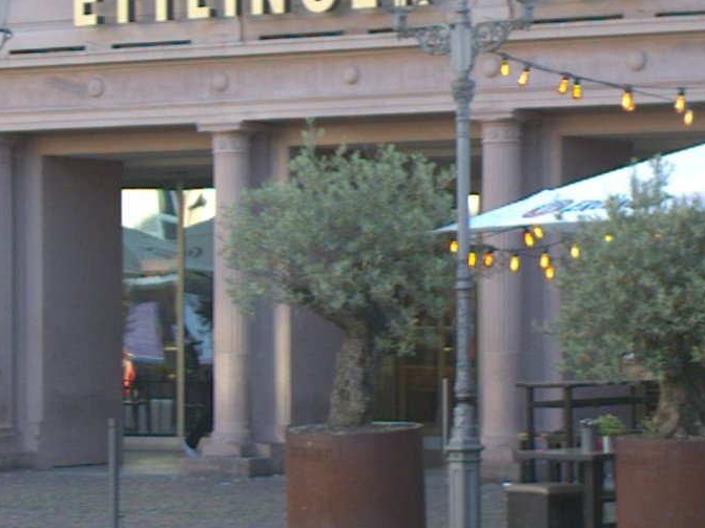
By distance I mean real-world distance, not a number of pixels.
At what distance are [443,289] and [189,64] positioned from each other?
1010cm

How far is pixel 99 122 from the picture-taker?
114 ft

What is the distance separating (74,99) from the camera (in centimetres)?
3494

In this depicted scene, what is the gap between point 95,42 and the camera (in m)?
34.8

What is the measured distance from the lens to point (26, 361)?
35.4 m

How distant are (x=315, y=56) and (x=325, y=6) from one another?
0.47 meters

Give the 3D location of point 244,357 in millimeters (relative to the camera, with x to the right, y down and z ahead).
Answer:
(-1136, 967, 37704)

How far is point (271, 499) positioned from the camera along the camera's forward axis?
101ft

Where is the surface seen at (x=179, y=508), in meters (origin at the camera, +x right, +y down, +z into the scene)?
(-1.44, 2.02, 29.86)

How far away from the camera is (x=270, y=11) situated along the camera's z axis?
33682 mm

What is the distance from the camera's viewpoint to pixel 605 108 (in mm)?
32463

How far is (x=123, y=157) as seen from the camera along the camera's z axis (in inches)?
1431

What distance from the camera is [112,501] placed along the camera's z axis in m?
30.3

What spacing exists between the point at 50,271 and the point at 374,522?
39.0 ft

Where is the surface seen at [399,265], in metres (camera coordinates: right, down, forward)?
(0.31, 0.01, 24.20)
